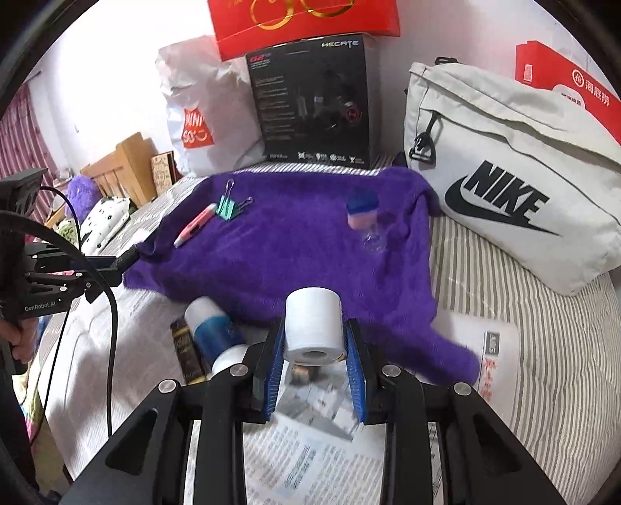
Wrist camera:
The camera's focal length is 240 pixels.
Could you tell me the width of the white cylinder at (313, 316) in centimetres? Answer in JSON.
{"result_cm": 2.7}
